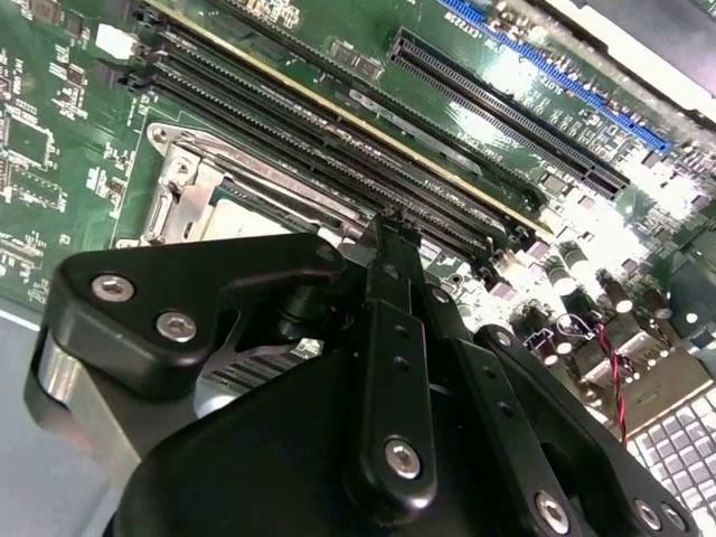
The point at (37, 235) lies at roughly 189 millimetres from the camera.
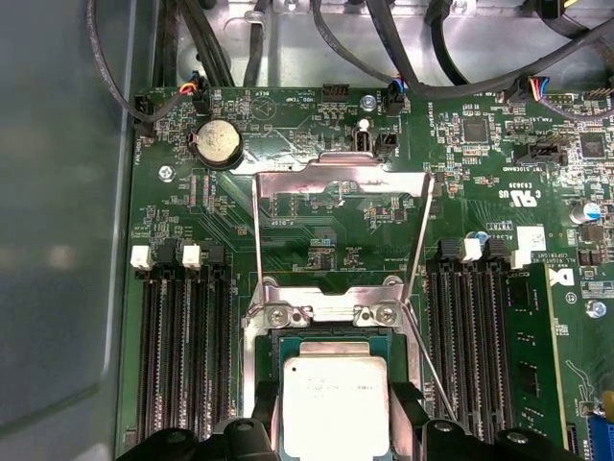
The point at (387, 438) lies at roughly 146 millimetres from the camera.
